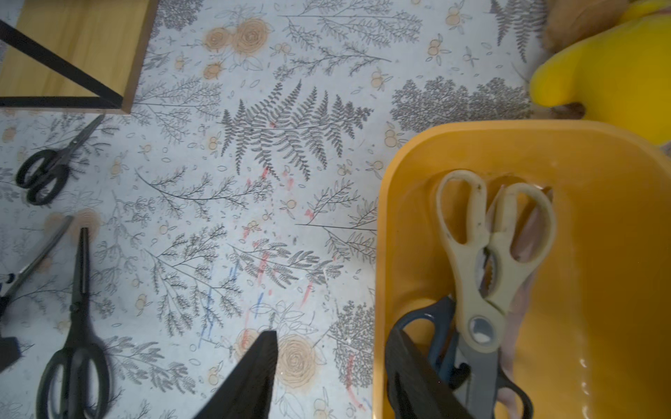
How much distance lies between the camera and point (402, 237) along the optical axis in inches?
7.78

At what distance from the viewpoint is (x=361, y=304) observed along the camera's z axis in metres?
0.197

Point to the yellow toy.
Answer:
(617, 72)

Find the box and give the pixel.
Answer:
[617, 236]

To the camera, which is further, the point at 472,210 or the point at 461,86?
the point at 461,86

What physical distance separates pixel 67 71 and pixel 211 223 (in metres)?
0.172

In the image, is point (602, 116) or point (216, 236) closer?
point (602, 116)

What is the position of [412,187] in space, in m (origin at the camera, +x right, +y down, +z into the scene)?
(0.068, -0.017, 0.200)

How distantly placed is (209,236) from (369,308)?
16.3cm

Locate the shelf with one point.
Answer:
(72, 54)

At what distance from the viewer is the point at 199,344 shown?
0.696ft

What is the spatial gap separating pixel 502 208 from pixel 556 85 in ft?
0.335

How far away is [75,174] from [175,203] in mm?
136

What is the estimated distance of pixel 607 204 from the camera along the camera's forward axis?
15.6cm

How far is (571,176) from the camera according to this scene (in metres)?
0.168

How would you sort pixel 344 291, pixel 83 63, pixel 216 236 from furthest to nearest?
pixel 83 63, pixel 216 236, pixel 344 291

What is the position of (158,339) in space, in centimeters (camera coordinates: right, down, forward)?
(-16.1, 11.3, 21.9)

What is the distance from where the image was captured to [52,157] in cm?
26.9

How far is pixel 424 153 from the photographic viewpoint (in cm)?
16.1

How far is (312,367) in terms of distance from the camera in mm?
195
